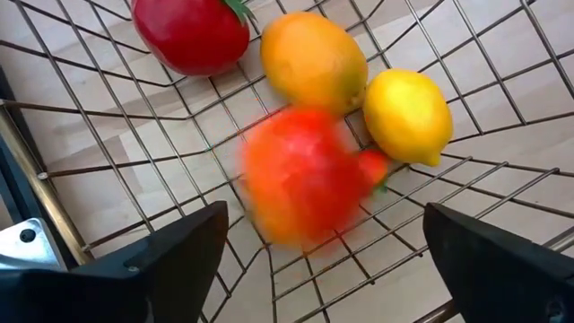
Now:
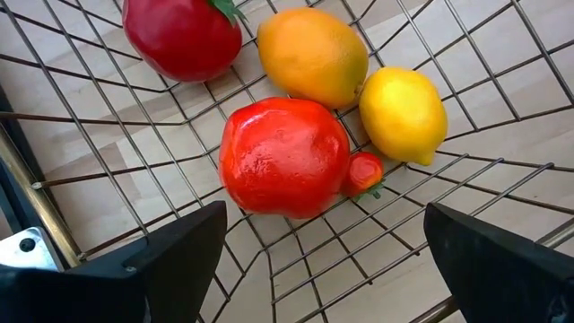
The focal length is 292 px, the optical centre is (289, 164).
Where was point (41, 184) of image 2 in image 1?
[47, 174]
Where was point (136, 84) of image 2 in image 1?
[142, 78]
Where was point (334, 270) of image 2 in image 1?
[336, 269]
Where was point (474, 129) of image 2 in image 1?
[479, 132]
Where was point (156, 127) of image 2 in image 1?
[160, 121]
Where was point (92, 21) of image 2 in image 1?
[99, 13]
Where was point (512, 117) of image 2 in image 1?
[518, 122]
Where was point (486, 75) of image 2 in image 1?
[493, 79]
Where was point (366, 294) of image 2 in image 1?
[368, 294]
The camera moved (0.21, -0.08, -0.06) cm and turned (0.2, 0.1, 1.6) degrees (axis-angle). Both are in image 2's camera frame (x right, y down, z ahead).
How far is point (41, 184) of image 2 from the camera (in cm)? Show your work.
Match in image 1: (47, 174)
Lens distortion: small
With the camera's turn undone = (47, 174) rotated by (-0.2, -0.1, -1.6) degrees = (46, 182)
Parallax in x = 46 − 41 = 5 px, too small to triangulate
Estimated depth ≈ 9.9 cm
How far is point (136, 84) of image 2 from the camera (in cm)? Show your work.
Match in image 1: (142, 78)
Lens distortion: small
With the camera's turn undone = (142, 78) rotated by (-0.2, -0.1, -1.6) degrees = (139, 83)
Parallax in x = 139 − 136 = 3 px, too small to triangulate
Estimated depth ≈ 22.0 cm
